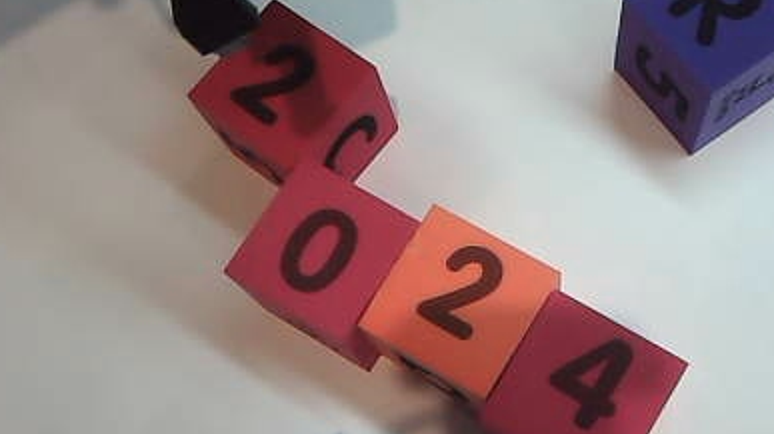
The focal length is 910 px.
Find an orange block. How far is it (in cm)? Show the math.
Pixel: (461, 297)
Endpoints: (418, 367), (499, 239)
Size in pixels = √((499 - 418)² + (367 - 239)²) = 151 px
Real size ≈ 5.1 cm
Depth = focal length × real size / size in pixels = 910 × 5.1 / 151 = 30.7 cm
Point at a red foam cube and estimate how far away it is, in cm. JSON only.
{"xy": [585, 387], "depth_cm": 29.2}
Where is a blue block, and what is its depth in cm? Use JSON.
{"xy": [719, 31], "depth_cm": 32.3}
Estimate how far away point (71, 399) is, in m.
0.357
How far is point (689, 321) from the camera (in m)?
0.346
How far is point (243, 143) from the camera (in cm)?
33.1
